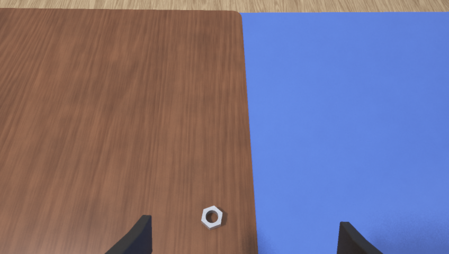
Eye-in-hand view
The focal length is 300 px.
distance from camera to the nut? Measure in mm.

297mm

Move the end effector until it points at the surface at column 412, row 136 — how far in each direction, sideways and vertical? Measure in mm.

right by 211mm; up by 16mm

Please say distance from gripper finger tip until the surface at column 155, row 231. Measure in mm.

152mm

Compute the distance between the fingertips and the surface at column 445, row 163. Measure in mm.

297mm

